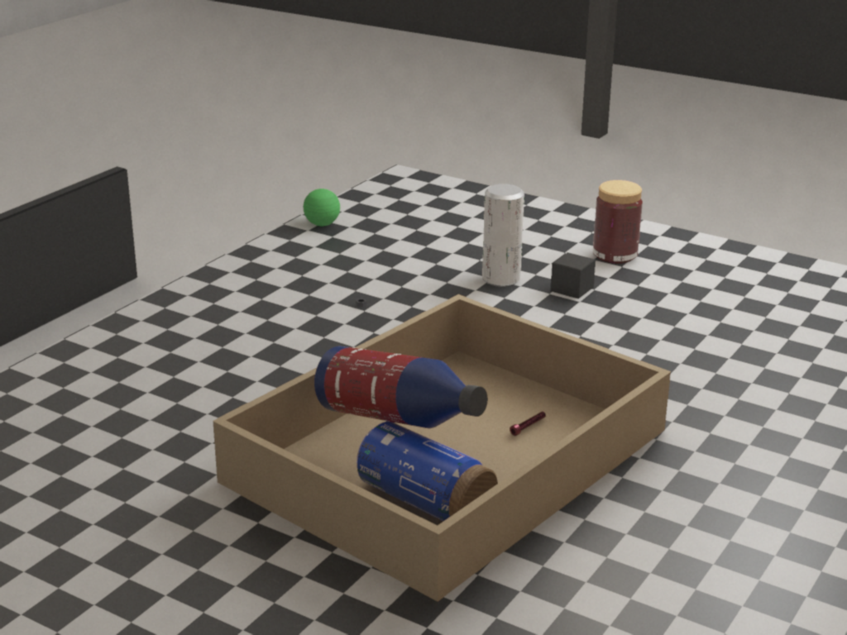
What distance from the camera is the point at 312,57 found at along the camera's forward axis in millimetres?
5158

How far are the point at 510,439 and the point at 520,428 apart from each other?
18 mm

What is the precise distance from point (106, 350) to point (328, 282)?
1.097 ft

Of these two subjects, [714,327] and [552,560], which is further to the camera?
[714,327]

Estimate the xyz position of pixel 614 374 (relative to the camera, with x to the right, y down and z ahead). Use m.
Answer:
(0.216, 0.064, 1.502)

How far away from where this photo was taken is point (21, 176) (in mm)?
3957

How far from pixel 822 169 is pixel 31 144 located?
2.471 metres

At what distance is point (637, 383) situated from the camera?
1.484m

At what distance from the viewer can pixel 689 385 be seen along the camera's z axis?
1585 millimetres

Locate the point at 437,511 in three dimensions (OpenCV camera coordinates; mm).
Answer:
(14, 189, 1296)

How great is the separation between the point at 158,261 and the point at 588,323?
6.261ft

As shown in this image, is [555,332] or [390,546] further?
[555,332]

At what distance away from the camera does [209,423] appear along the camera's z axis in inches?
58.96

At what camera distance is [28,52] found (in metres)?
5.189

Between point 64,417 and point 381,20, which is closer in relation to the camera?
point 64,417

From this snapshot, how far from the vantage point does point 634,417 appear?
1424 mm

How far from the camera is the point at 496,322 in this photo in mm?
1593
